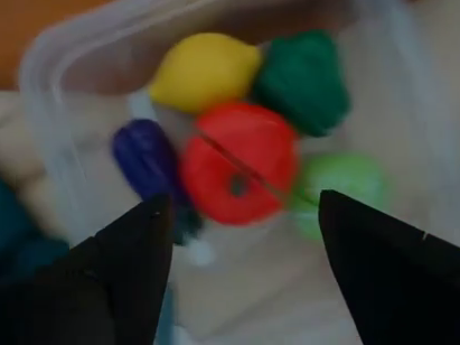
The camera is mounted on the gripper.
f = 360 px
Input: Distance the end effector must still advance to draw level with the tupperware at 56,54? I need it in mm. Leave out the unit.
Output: 71
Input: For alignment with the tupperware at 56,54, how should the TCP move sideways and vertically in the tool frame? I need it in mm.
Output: left by 82, up by 39
